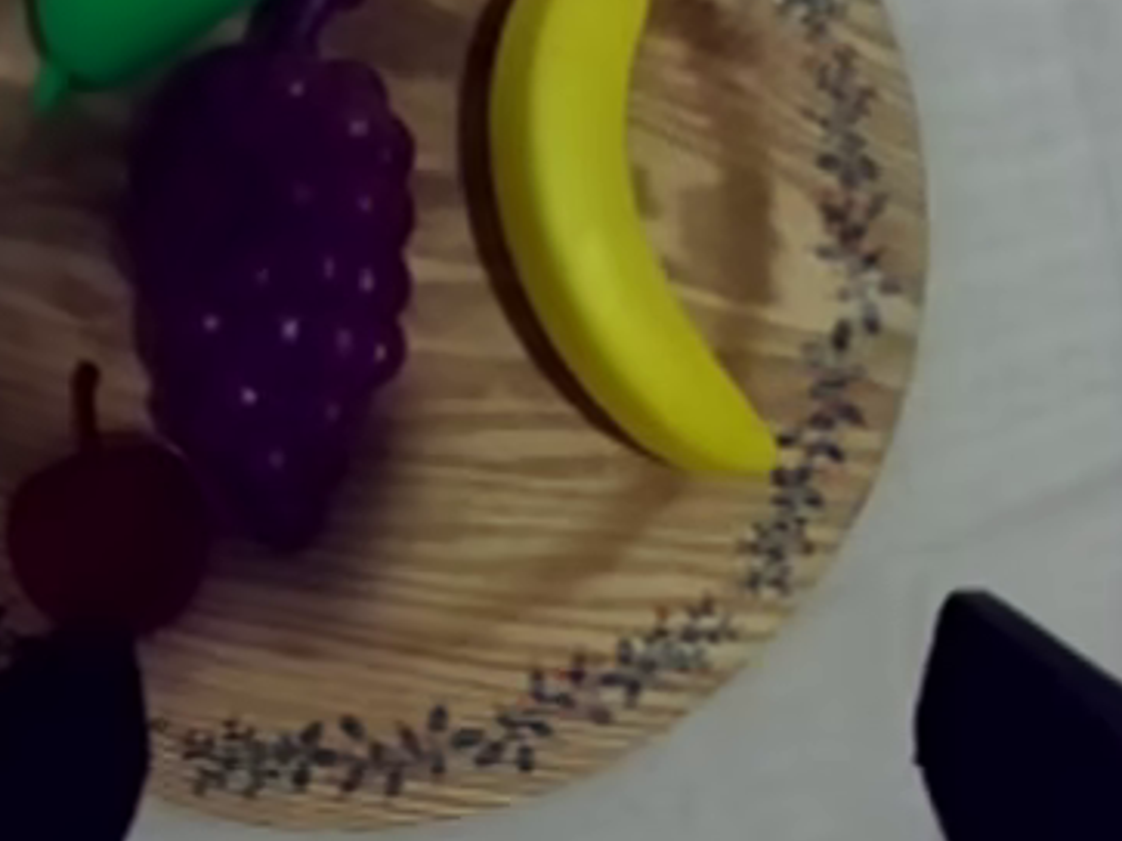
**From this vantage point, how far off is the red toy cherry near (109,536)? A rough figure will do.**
approx. 26 cm

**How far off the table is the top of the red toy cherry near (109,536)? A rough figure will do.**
approx. 4 cm

